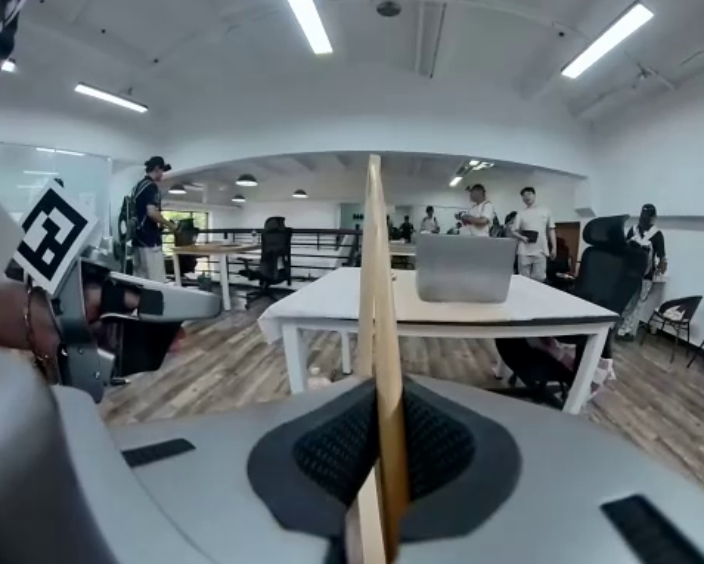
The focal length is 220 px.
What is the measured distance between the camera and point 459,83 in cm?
249.3

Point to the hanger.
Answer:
[374, 310]

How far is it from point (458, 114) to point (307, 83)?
2554 mm

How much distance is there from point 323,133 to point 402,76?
5.225 ft

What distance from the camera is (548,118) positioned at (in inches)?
89.19

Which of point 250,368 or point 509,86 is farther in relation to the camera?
point 509,86

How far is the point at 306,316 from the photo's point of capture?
718mm

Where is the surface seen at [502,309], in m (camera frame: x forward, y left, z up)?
(0.676, -0.526, -0.106)

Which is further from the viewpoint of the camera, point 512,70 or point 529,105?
point 529,105

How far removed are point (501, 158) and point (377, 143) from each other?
1.986 m

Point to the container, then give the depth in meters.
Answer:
(462,265), 0.728 meters

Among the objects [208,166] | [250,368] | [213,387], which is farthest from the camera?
[208,166]

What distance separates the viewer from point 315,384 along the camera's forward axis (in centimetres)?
116.2

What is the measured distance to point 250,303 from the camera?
323.5cm

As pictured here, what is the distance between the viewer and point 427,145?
113.98 inches

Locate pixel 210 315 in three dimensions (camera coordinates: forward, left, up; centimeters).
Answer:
(20.3, 13.7, -3.3)

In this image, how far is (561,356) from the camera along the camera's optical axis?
74.0cm

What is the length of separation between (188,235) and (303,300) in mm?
3758

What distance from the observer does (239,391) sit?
1.448m
